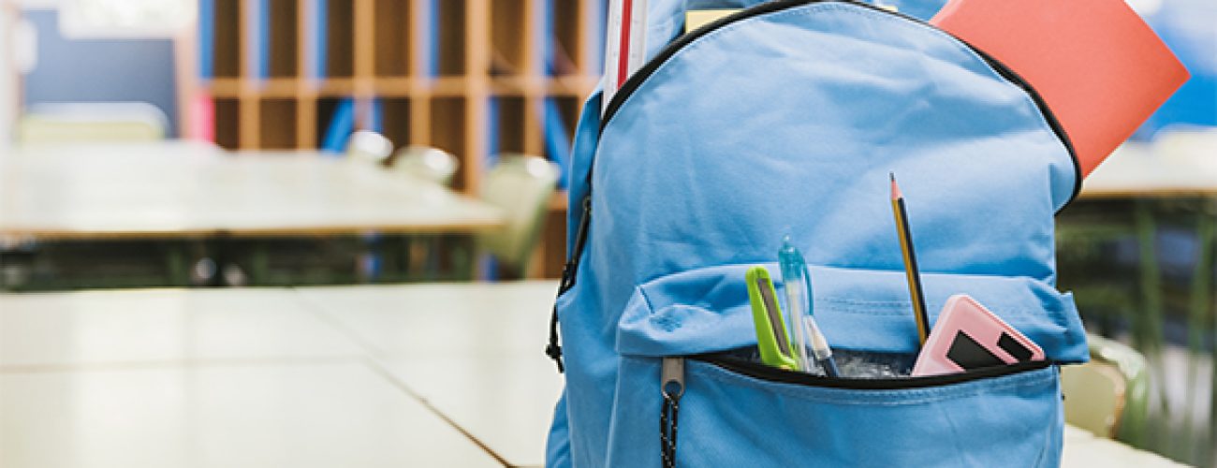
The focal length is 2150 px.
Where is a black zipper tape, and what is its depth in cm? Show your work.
Position in the image: (864, 382)
Opposite edges: (692, 358), (1049, 365)
Span in the image = sqrt((1049 - 692)**2 + (365 - 358)**2) = 357 px
Real span ~ 20.9 cm
Distance = focal length * real span / span in the image = 2150 * 20.9 / 357 = 125.9 cm
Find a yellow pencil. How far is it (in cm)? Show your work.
Position in the image: (911, 263)
Opposite edges: (892, 173), (924, 344)
Span in the image = sqrt((924 - 892)**2 + (344 - 173)**2) = 174 px
Real span ~ 10.4 cm
Distance = focal length * real span / span in the image = 2150 * 10.4 / 174 = 128.5 cm
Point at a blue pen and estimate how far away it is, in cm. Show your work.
Position in the image: (803, 310)
Opposite edges: (784, 239), (827, 374)
Span in the image = sqrt((827 - 784)**2 + (374 - 239)**2) = 142 px
Real span ~ 8.4 cm
Distance = focal length * real span / span in the image = 2150 * 8.4 / 142 = 127.2 cm
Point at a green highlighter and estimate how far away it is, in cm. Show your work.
Position in the image: (769, 321)
Opposite edges: (754, 267), (784, 369)
Span in the image = sqrt((784 - 754)**2 + (369 - 267)**2) = 106 px
Real span ~ 6.2 cm
Distance = focal length * real span / span in the image = 2150 * 6.2 / 106 = 125.8 cm
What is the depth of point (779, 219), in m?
1.305
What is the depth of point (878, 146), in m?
1.340
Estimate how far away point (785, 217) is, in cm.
130.7
